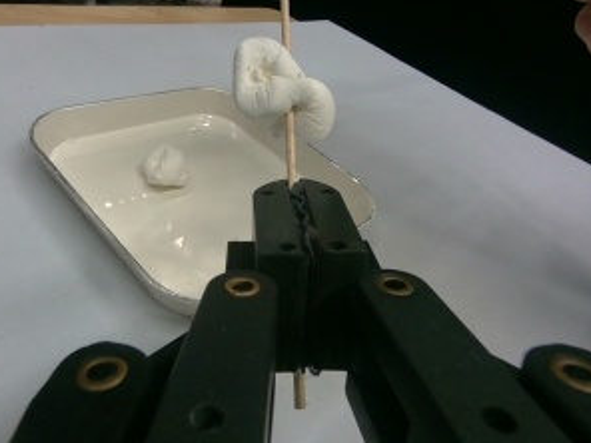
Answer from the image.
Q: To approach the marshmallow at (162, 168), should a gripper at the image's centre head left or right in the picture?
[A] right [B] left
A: [B]
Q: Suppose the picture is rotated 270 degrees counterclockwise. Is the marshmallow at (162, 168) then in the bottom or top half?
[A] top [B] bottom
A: [A]
